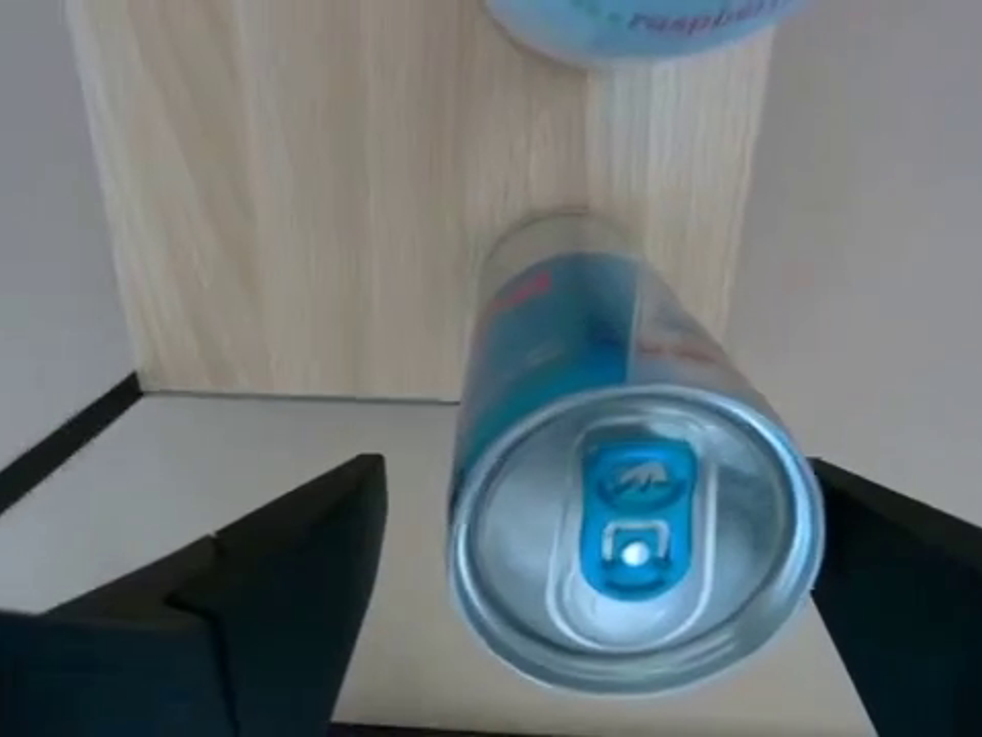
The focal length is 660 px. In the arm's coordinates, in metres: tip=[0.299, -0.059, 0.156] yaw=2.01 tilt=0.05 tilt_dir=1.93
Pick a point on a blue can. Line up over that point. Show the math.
Blue can: pixel (633, 543)
Where the gripper would land: (595, 484)
Offset right in the picture ≈ 0.002 m
Offset up in the picture ≈ 0.005 m (measured in the arm's xy plane; from this camera angle, the point appears below the landing spot)
Picture right, in the arm's axes = (cos(yaw), sin(yaw)) = (cos(2.01), sin(2.01)) = (-0.425, 0.905)
Picture up, in the arm's axes = (-sin(yaw), cos(yaw)) = (-0.905, -0.425)
Move = offset right * picture right + offset up * picture up = 0.002 * (-0.425, 0.905) + 0.005 * (-0.905, -0.425) = (-0.005, 0.000) m
Goal = tip + move = (0.299, -0.059) + (-0.005, 0.000) = (0.294, -0.059) m
Length of the move = sqrt((-0.005)^2 + 0.000^2) = 0.005 m
Lined up to begin with (within 0.02 m)? 0.005 < 0.02, so yes
